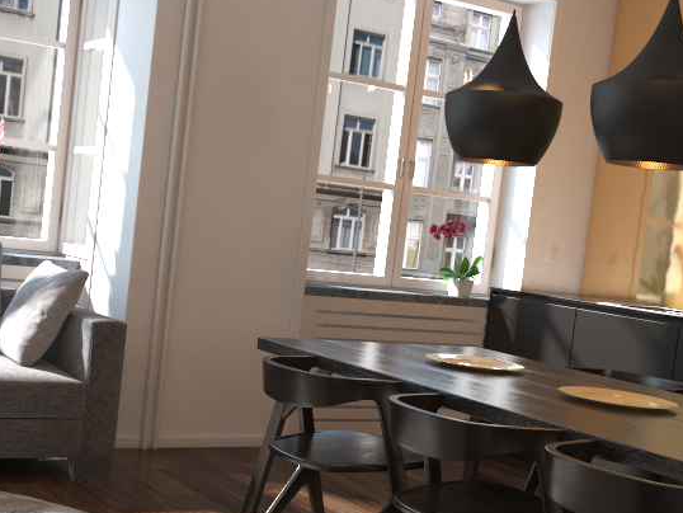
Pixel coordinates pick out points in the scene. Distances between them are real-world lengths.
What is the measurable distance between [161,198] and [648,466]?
9.77ft

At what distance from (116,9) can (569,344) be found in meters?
2.79

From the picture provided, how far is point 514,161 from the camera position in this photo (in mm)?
3946

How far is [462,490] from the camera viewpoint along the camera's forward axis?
10.7ft

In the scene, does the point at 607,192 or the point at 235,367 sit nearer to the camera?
the point at 235,367

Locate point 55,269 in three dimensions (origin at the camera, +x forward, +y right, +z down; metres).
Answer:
(4.70, -1.22, 0.06)

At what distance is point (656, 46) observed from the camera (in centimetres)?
343

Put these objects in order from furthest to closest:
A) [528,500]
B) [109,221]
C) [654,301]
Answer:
[654,301], [109,221], [528,500]

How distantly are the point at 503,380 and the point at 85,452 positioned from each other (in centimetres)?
172

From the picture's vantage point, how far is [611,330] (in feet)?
18.1

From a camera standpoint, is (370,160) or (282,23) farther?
(370,160)

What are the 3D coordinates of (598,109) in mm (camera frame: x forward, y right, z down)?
(3440, 764, -436)

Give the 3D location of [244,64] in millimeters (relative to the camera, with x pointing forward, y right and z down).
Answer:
(5299, -459, -903)

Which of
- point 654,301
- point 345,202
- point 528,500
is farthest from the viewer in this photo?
point 345,202

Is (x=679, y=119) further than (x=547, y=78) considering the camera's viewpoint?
No

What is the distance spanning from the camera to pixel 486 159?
4.22m

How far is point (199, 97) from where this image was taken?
17.0 ft

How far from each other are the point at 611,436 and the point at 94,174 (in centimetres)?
335

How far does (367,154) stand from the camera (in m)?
54.0

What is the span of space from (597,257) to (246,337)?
7.44ft

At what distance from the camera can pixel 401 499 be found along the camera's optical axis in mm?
3112

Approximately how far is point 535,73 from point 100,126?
2.49m

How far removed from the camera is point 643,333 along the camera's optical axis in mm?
5362
